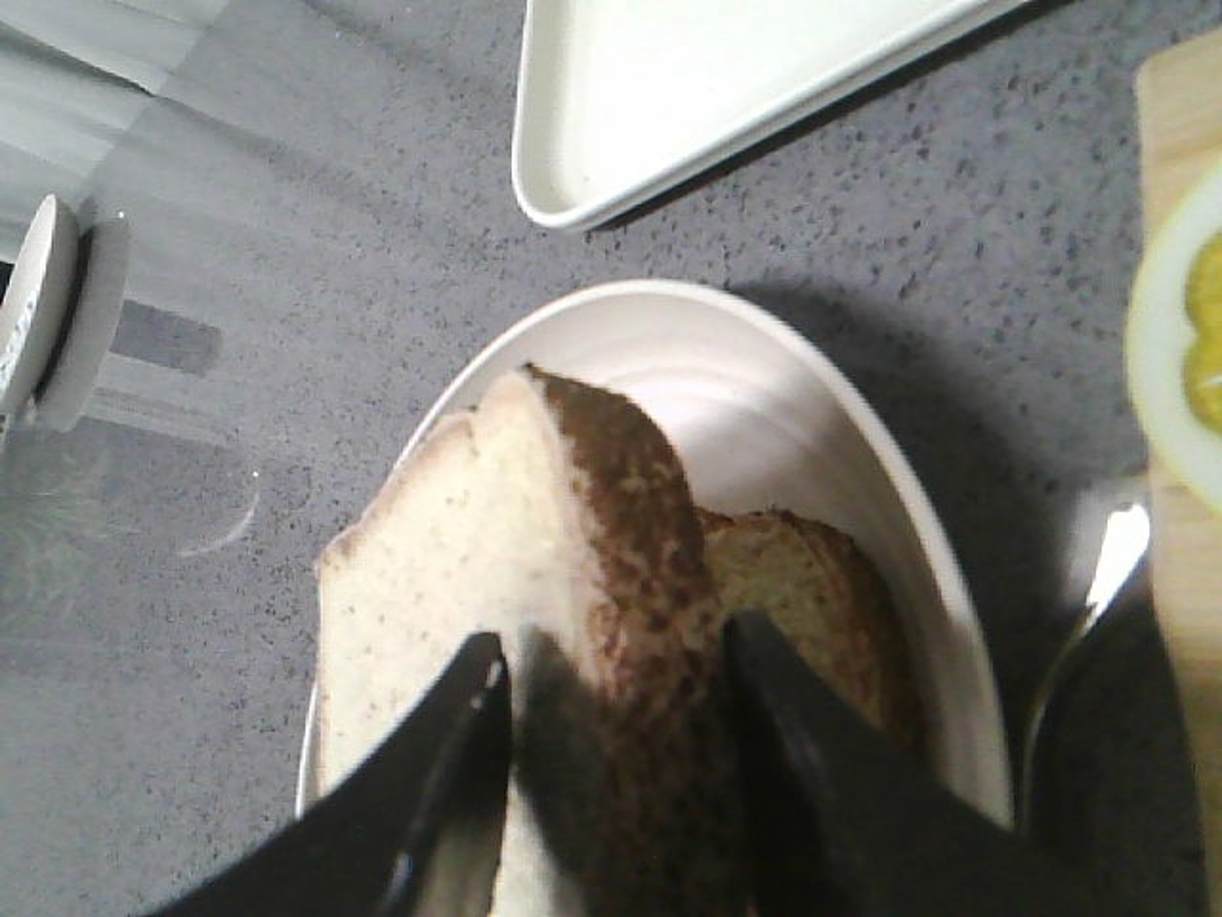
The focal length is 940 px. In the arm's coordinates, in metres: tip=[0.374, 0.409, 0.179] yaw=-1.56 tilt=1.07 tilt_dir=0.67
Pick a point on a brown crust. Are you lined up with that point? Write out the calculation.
Brown crust: pixel (631, 575)
Where the gripper would land if lowered vertically: (629, 694)
Offset right in the picture ≈ 0.012 m
Offset up in the picture ≈ 0.011 m
Picture right, in the arm's axes = (cos(yaw), sin(yaw)) = (cos(-1.56), sin(-1.56)) = (0.011, -1.000)
Picture up, in the arm's axes = (-sin(yaw), cos(yaw)) = (1.000, 0.011)
Move = offset right × picture right + offset up × picture up = 0.012 × (0.011, -1.000) + 0.011 × (1.000, 0.011) = (0.011, -0.012) m
Target = tip + move = (0.374, 0.409) + (0.011, -0.012) = (0.385, 0.397) m
Length of the move = √(0.011² + (-0.012)²) = 0.016 m
Lined up (within 0.02 m)? 0.016 < 0.02, so yes
